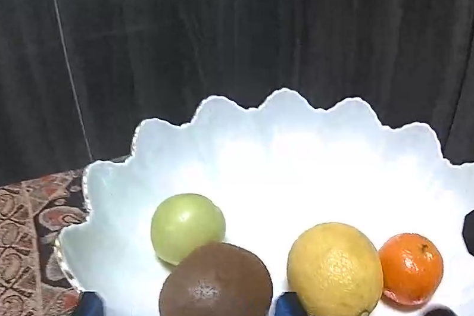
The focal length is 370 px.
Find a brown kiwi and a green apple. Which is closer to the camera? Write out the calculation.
Brown kiwi: pixel (216, 302), depth ≈ 16.9 cm
Green apple: pixel (187, 226), depth ≈ 21.3 cm
Comparison: 16.9 < 21.3
Answer: brown kiwi
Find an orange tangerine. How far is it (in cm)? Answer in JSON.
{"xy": [412, 269], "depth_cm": 18.2}
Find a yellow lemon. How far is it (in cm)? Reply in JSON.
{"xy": [334, 275], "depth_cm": 17.0}
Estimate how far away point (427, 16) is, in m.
0.334
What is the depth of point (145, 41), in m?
0.582
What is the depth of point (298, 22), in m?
0.618
